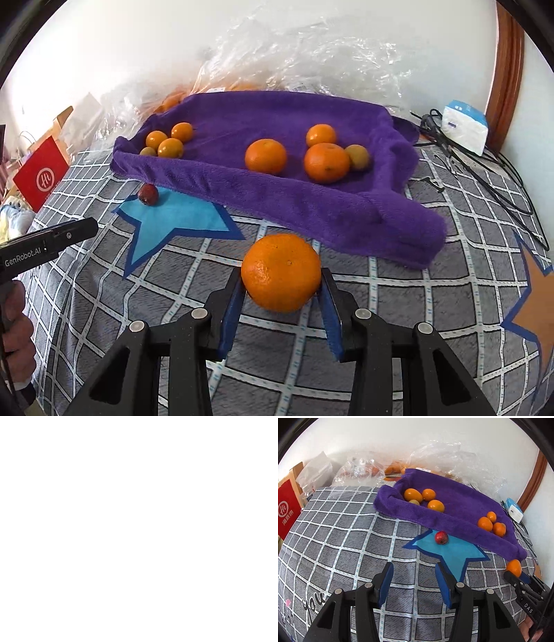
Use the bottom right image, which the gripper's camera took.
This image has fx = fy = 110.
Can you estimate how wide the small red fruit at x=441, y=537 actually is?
0.9 inches
